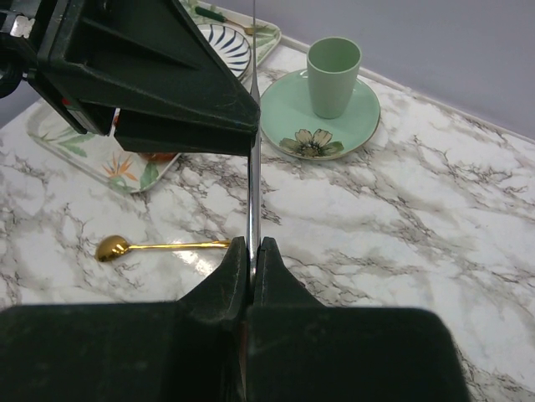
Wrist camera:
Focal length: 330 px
(1) What is the direct line distance between the green cup @ [333, 59] and the flowered saucer @ [305, 136]? (Unit: centimeters)
Solution: 12.1 centimeters
(2) the green cup broader than 10 centimeters
Reply YES or NO.
Solution: NO
(3) length the green cup please
(Unit: centimeters)
Solution: 11.8 centimeters
